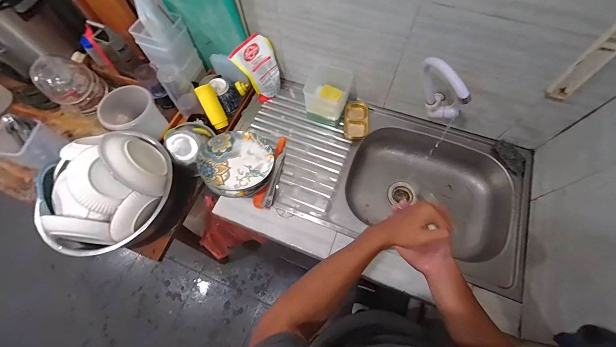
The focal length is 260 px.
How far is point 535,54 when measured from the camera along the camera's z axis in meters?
0.635

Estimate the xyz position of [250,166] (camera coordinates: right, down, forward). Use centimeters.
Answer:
(-17.9, -2.3, 83.0)

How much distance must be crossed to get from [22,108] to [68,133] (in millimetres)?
289

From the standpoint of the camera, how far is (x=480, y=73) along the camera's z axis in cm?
74.1

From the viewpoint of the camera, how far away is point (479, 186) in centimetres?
94.7

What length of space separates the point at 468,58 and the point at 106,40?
1.212 metres

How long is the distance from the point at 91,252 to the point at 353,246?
2.449 ft

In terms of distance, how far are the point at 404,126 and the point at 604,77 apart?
19.31 inches

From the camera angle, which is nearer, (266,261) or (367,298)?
(367,298)

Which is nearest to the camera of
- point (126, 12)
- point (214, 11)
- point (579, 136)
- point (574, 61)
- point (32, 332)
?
point (574, 61)

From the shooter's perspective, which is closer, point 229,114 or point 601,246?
point 601,246

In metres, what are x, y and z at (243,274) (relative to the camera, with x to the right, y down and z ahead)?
(-0.368, 0.574, 1.497)

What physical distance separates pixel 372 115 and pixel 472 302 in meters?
0.694

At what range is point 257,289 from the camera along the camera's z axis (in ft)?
4.771

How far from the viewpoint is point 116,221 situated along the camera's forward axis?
0.711 metres

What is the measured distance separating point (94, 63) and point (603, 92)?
68.84 inches

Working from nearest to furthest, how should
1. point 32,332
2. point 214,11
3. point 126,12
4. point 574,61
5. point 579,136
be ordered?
point 574,61 < point 579,136 < point 214,11 < point 126,12 < point 32,332

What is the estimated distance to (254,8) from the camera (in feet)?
2.651

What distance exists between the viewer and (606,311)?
19.77 inches

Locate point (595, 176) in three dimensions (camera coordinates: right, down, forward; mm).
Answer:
(656, 7, 603)

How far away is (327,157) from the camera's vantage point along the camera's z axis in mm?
915

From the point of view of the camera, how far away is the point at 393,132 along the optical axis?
1006 mm

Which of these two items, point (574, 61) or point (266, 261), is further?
point (266, 261)
